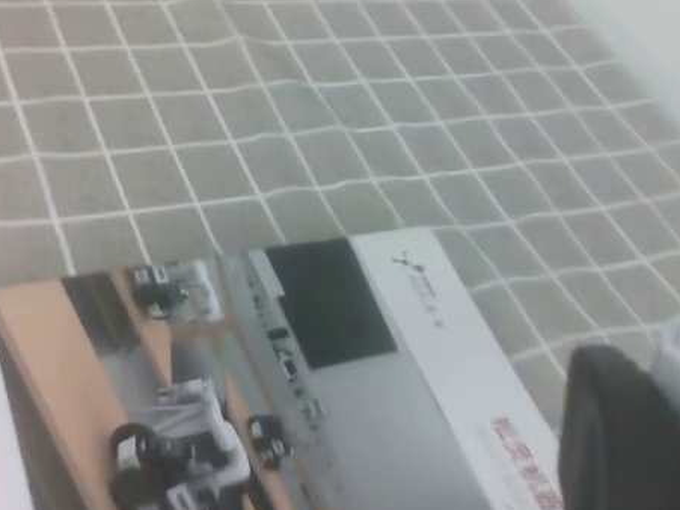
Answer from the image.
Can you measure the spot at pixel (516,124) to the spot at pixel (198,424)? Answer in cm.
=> 36.5
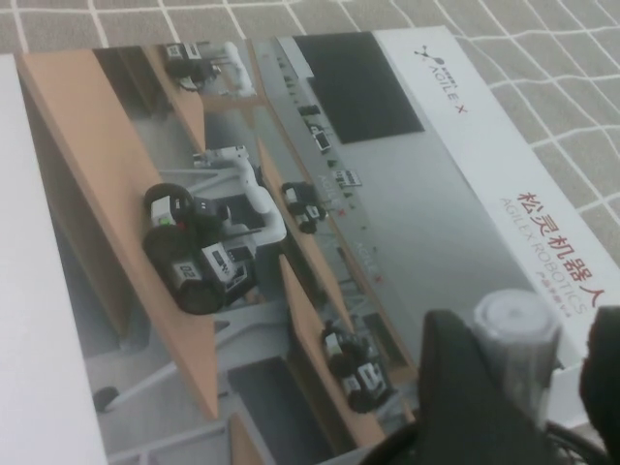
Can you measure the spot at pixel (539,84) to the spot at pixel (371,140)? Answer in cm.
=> 16.3
